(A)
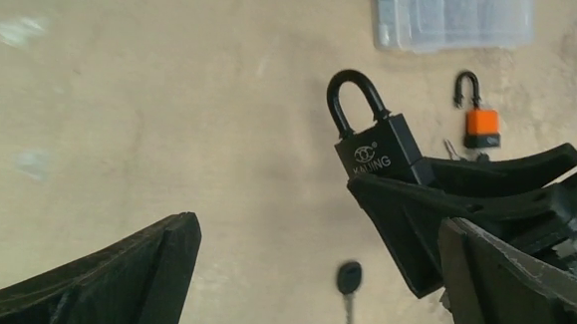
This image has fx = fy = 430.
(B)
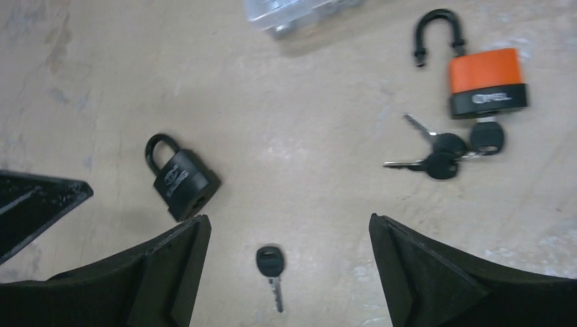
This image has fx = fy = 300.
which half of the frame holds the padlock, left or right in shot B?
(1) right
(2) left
2
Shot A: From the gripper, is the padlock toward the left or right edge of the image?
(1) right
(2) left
1
